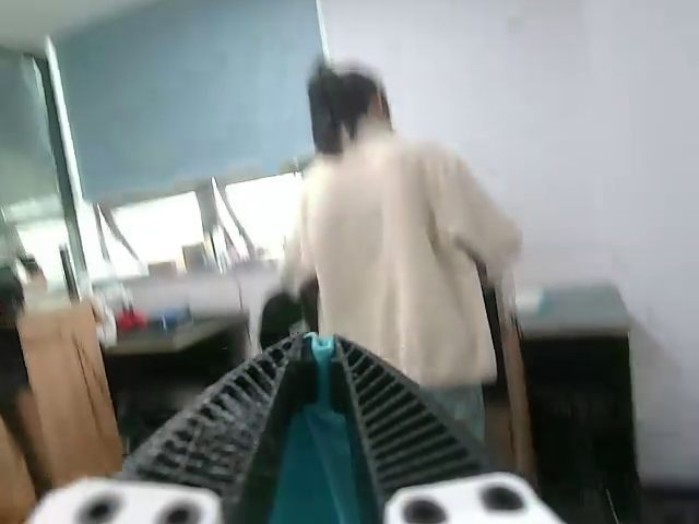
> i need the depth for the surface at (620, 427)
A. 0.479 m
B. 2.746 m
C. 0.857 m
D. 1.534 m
D.
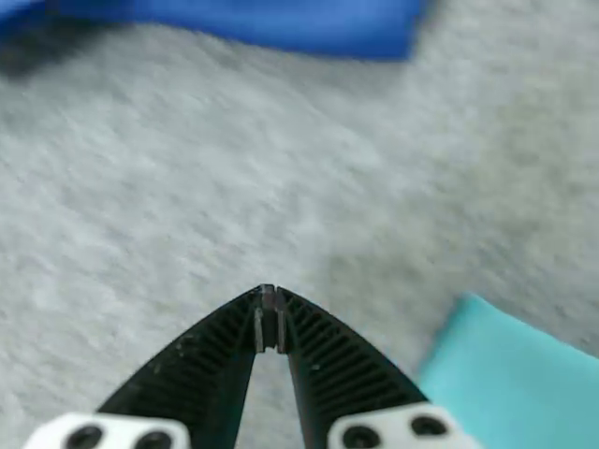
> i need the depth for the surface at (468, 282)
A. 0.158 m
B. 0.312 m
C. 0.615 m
A.
